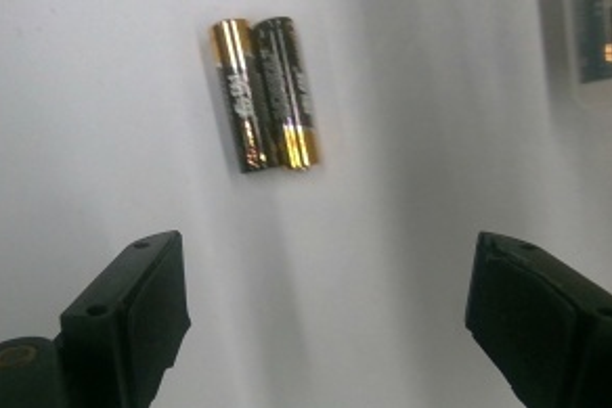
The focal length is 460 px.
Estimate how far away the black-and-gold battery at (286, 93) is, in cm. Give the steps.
Physical size: about 1.2 cm
Opposite edges: (269, 96), (306, 90)
Size in pixels = sqrt((306 - 269)^2 + (96 - 90)^2) = 37 px
Distance = focal length * physical size / size in pixels = 460 * 1.2 / 37 = 14.9 cm
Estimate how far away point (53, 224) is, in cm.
16.1
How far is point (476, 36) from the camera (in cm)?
16.8
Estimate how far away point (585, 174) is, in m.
0.182
